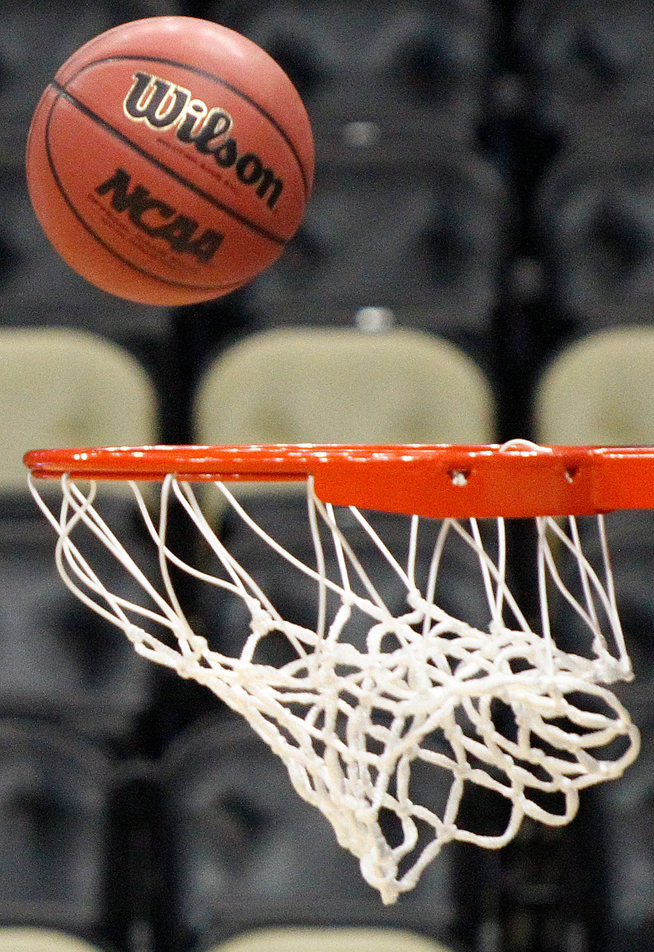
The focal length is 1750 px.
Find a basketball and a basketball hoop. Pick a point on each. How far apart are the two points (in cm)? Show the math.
Basketball: pixel (169, 159), depth ≈ 140.4 cm
Basketball hoop: pixel (401, 655), depth ≈ 133.2 cm
Difference in the image plane ≈ 43.2 cm
Depth difference = 140.4 - 133.2 = 7.2 cm
Distance = √(difference in the image plane² + depth difference²) = √(43.2² + 7.2²) = 43.8 cm
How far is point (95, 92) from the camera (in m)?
1.436
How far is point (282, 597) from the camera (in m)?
1.921
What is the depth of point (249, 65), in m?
1.446
